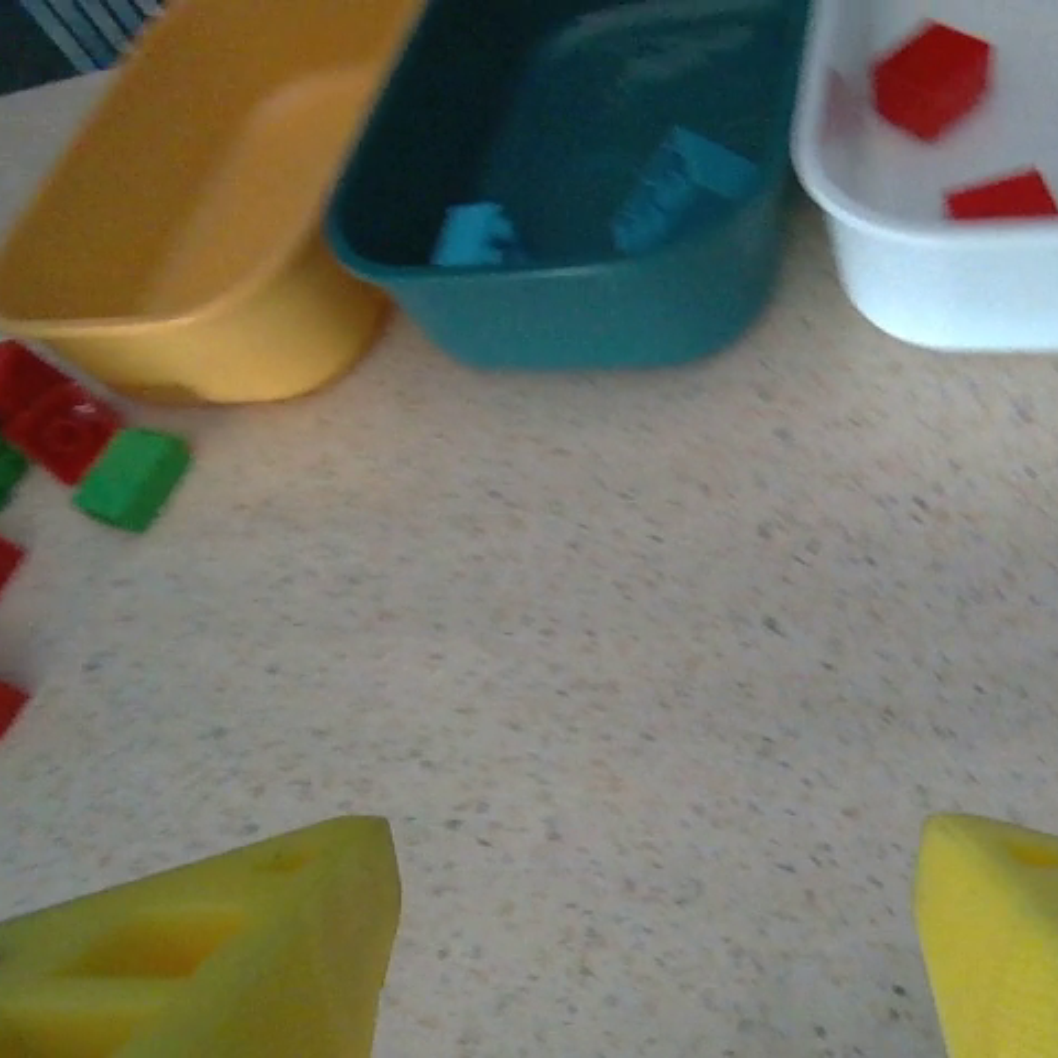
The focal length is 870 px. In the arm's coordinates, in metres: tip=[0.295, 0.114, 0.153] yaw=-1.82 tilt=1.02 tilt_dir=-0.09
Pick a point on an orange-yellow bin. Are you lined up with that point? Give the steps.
Orange-yellow bin: pixel (168, 263)
Spot straight below the gripper: (803, 966)
Error right in the picture ≈ -0.275 m
Error up in the picture ≈ 0.314 m
Picture right, in the arm's axes = (cos(yaw), sin(yaw)) = (cos(-1.82), sin(-1.82)) = (-0.247, -0.969)
Picture up, in the arm's axes = (-sin(yaw), cos(yaw)) = (0.969, -0.247)
Move = error right × picture right + error up × picture up = -0.275 × (-0.247, -0.969) + 0.314 × (0.969, -0.247) = (0.372, 0.189) m
New position = tip + move = (0.295, 0.114) + (0.372, 0.189) = (0.667, 0.303) m
Length of the move = √(0.372² + 0.189²) = 0.417 m
Lined up (within 0.02 m)? 0.417 ≥ 0.02, so no
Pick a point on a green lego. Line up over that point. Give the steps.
Green lego: pixel (139, 468)
Spot straight below the gripper: (803, 966)
Error right in the picture ≈ -0.244 m
Error up in the picture ≈ 0.184 m
Picture right, in the arm's axes = (cos(yaw), sin(yaw)) = (cos(-1.82), sin(-1.82)) = (-0.247, -0.969)
Picture up, in the arm's axes = (-sin(yaw), cos(yaw)) = (0.969, -0.247)
Move = error right × picture right + error up × picture up = -0.244 × (-0.247, -0.969) + 0.184 × (0.969, -0.247) = (0.239, 0.191) m
New position = tip + move = (0.295, 0.114) + (0.239, 0.191) = (0.534, 0.305) m
Length of the move = √(0.239² + 0.191²) = 0.306 m
Lined up to begin with (within 0.02 m)? 0.306 ≥ 0.02, so no
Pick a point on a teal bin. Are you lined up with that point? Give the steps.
Teal bin: pixel (565, 177)
Spot straight below the gripper: (803, 966)
Error right in the picture ≈ -0.071 m
Error up in the picture ≈ 0.310 m
Picture right, in the arm's axes = (cos(yaw), sin(yaw)) = (cos(-1.82), sin(-1.82)) = (-0.247, -0.969)
Picture up, in the arm's axes = (-sin(yaw), cos(yaw)) = (0.969, -0.247)
Move = error right × picture right + error up × picture up = -0.071 × (-0.247, -0.969) + 0.310 × (0.969, -0.247) = (0.318, -0.008) m
New position = tip + move = (0.295, 0.114) + (0.318, -0.008) = (0.613, 0.106) m
Length of the move = √(0.318² + (-0.008)²) = 0.318 m
Lined up (within 0.02 m)? 0.318 ≥ 0.02, so no
